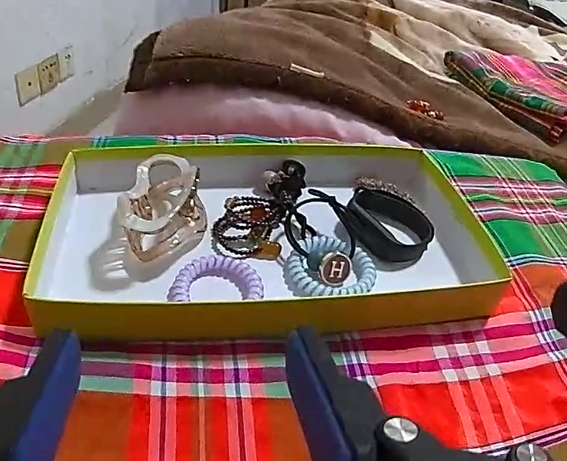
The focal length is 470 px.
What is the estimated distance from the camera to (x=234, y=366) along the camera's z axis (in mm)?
233

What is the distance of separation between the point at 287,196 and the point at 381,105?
10.33 inches

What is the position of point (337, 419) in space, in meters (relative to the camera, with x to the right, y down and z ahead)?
(0.012, 0.036, 0.087)

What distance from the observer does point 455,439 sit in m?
0.214

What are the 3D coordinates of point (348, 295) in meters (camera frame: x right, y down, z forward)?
(0.034, 0.033, 0.239)

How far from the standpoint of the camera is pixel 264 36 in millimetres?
577

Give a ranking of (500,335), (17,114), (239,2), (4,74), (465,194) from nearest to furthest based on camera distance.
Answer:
(500,335) → (465,194) → (4,74) → (17,114) → (239,2)

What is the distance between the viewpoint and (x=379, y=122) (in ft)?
1.751

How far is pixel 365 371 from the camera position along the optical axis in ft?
0.794

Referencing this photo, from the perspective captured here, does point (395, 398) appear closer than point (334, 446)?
No

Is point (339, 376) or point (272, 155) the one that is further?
point (272, 155)

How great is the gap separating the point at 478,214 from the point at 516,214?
0.044 m

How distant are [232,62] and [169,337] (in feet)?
1.245

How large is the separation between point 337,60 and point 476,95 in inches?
10.46

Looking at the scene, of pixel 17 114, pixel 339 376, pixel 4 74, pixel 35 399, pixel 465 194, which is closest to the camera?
pixel 35 399

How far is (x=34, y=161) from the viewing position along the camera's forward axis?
347 mm

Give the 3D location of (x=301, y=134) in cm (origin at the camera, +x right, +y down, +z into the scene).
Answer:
(2.1, -10.5, 51.6)

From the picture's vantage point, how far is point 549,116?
0.624 meters

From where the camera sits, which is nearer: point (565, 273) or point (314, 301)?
point (314, 301)

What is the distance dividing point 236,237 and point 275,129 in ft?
0.802

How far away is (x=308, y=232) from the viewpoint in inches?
12.76

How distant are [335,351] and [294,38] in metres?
0.466

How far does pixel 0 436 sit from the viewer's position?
6.7cm
